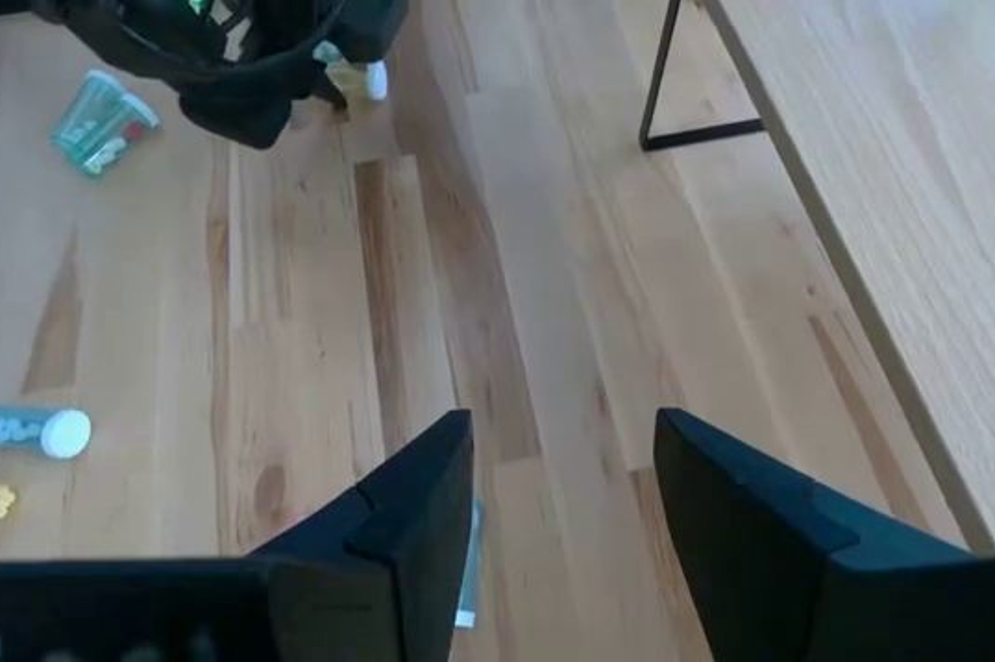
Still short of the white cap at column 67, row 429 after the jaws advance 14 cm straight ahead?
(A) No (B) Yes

B

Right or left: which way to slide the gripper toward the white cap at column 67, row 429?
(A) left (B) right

A

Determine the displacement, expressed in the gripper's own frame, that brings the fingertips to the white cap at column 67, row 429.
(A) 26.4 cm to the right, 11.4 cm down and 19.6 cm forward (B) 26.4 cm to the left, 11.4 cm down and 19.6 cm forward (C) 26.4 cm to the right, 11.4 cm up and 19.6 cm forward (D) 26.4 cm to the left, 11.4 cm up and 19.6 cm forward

B

